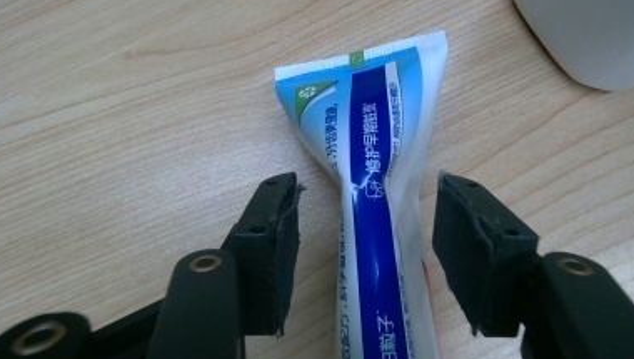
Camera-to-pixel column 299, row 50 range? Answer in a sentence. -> Along the camera's viewing axis, pixel column 299, row 50 is 5.9 inches out.
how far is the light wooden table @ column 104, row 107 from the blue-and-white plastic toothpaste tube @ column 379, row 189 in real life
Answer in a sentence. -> Measured in 3D, the distance from the blue-and-white plastic toothpaste tube @ column 379, row 189 to the light wooden table @ column 104, row 107 is 4.8 inches.
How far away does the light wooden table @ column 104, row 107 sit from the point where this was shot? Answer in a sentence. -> The distance from the camera to the light wooden table @ column 104, row 107 is 5.9 inches.
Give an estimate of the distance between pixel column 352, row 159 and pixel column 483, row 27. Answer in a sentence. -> Between pixel column 352, row 159 and pixel column 483, row 27, the distance is 3.8 inches.
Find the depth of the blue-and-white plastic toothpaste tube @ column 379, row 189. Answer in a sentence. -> The blue-and-white plastic toothpaste tube @ column 379, row 189 is at a depth of 3.7 inches.
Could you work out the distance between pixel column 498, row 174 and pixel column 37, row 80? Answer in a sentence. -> The Euclidean distance from pixel column 498, row 174 to pixel column 37, row 80 measures 7.5 inches.
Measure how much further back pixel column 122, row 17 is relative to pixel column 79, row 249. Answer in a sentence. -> The depth offset of pixel column 122, row 17 relative to pixel column 79, row 249 is 1.0 inches.
